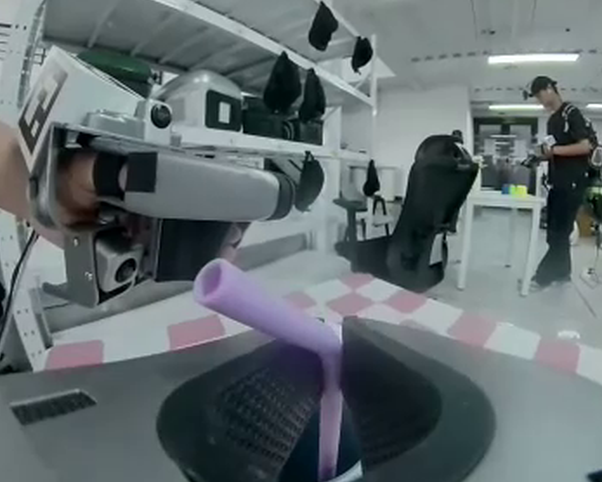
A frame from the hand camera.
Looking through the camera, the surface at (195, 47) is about 94.9 cm away.
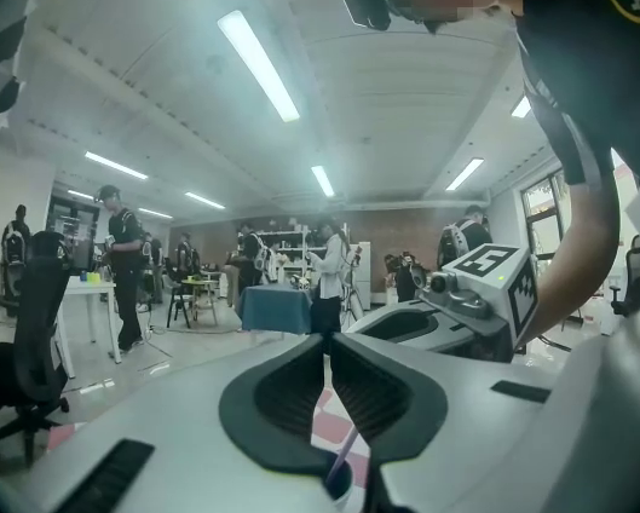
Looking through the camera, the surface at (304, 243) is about 441.0 cm away.
